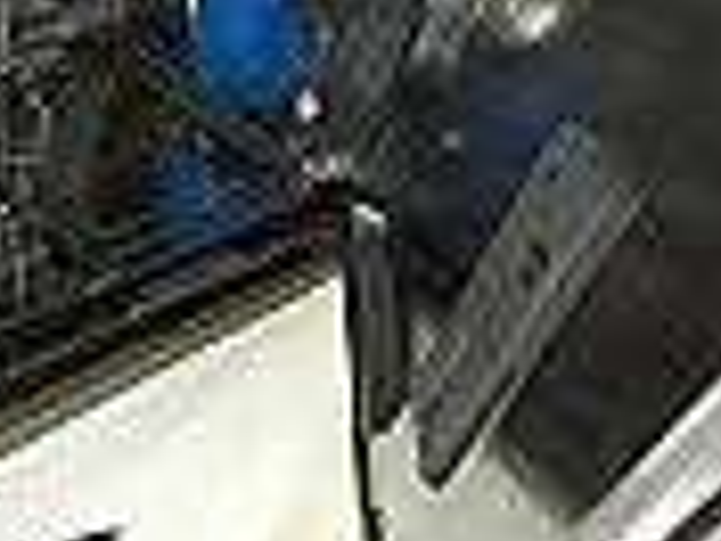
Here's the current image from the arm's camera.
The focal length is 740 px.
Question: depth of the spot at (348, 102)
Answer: It's 80.9 cm away.

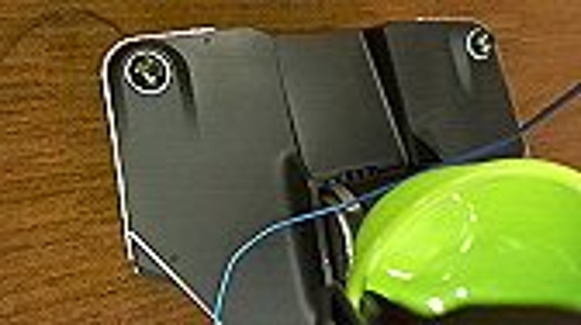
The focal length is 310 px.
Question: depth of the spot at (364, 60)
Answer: It's 53.9 cm away.

